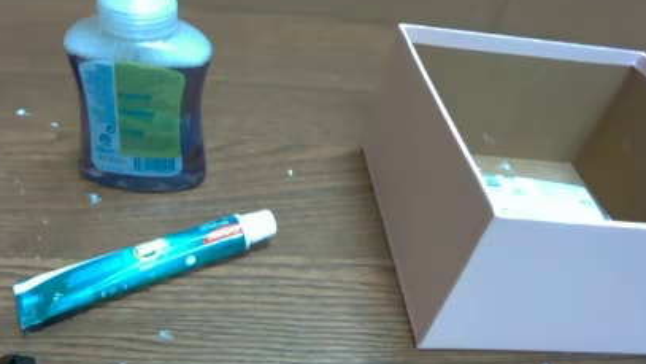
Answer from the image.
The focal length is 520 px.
- depth reading for the spot at pixel (148,134): 31 cm.
- closer to camera (the spot at pixel (381,340) vs the spot at pixel (318,85)): The spot at pixel (381,340).
- deeper object, the spot at pixel (602,199) vs the spot at pixel (96,197): The spot at pixel (602,199).
- the spot at pixel (194,251) depth value: 28 cm.
- distance camera to the spot at pixel (494,251): 23 cm.
